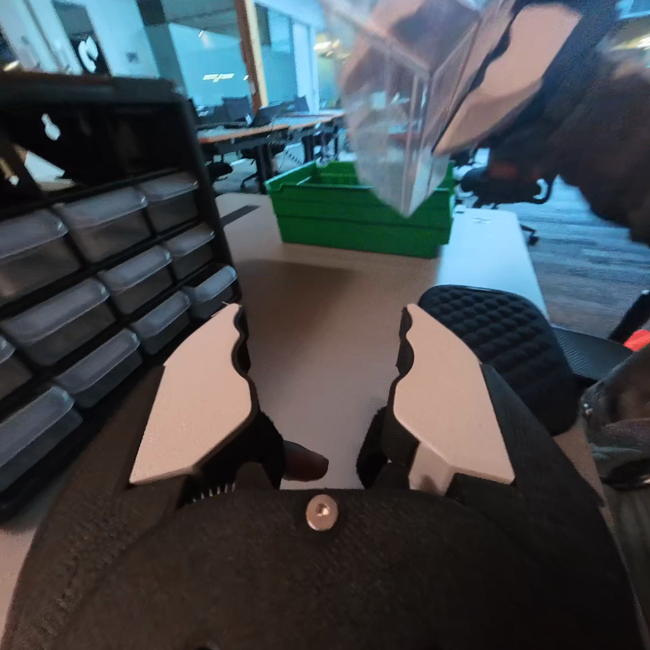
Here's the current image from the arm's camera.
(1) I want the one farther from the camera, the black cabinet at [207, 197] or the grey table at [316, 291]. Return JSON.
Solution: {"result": "grey table"}
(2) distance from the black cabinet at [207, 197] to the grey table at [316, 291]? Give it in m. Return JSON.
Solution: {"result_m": 0.164}
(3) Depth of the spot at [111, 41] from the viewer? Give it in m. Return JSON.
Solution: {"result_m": 3.729}
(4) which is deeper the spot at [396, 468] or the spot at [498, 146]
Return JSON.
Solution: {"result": "spot at [498, 146]"}
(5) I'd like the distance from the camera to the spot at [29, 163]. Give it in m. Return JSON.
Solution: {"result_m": 1.259}
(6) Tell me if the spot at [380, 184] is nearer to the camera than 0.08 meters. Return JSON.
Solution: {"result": false}
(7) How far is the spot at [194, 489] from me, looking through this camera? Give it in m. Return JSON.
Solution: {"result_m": 0.060}
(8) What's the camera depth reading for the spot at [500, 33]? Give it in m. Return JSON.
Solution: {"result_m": 0.124}
